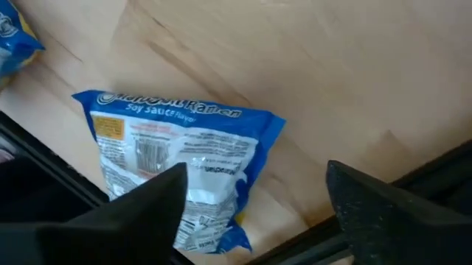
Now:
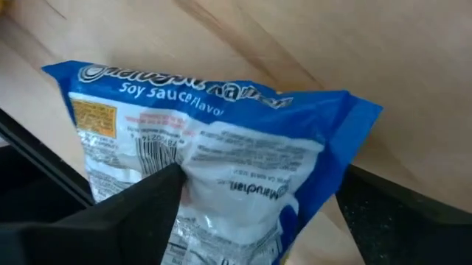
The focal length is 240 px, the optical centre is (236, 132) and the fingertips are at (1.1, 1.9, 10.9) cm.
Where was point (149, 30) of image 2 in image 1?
[139, 68]
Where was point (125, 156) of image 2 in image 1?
[128, 153]
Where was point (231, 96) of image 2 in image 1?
[201, 110]
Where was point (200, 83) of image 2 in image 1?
[180, 103]
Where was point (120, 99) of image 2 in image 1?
[126, 114]
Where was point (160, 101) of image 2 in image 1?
[153, 115]
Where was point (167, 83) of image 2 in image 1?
[157, 103]
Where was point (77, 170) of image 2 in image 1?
[83, 174]
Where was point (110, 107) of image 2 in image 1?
[119, 120]
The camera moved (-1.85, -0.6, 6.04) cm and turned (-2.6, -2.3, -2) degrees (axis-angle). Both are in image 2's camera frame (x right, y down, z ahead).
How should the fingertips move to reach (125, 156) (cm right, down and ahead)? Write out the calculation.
In image 1: (128, 153)
Lens distortion: small
Without the rotation = (128, 153) rotated by (2.6, 2.3, 2) degrees = (139, 138)
Parallax in y = 138 - 156 = -18 px
Pixels from centre = 138 - 132 = 6 px
Depth = (focal length · move down - pixels from centre · move ahead) / parallax = (240 · (-0.6) - 6 · 6.04) / (-18) = (-144 - 36.24) / (-18) = -180.24 / (-18) = 10.0 cm
Right of the camera = (x - centre x) · depth / focal length = (125 - 236) · 10.0 / 240 = -4.6 cm
Down from the camera = (y - centre y) · depth / focal length = (156 - 132) · 10.0 / 240 = 1.0 cm
Offset = (right, down, depth) - fingertips = (-4.6, 1.0, 10.0) - (1.1, 1.9, 10.9) = (-5.7, -0.9, -0.9) cm
Between the fingers? no
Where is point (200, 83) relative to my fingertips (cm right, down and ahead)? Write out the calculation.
In image 1: (180, 103)
Lens distortion: small
Without the rotation = (180, 103) rotated by (2.6, 2.3, 2) degrees = (191, 90)
Parallax in x = 191 - 200 = -9 px, too small to triangulate
Depth ≈ 9.6 cm
Right of the camera = (x - centre x) · depth / focal length = (200 - 236) · 9.6 / 240 = -1.4 cm
Down from the camera = (y - centre y) · depth / focal length = (83 - 132) · 9.6 / 240 = -2.0 cm
Offset = (right, down, depth) - fingertips = (-1.4, -2.0, 9.6) - (1.1, 1.9, 10.9) = (-2.5, -3.9, -1.3) cm
Between the fingers? no
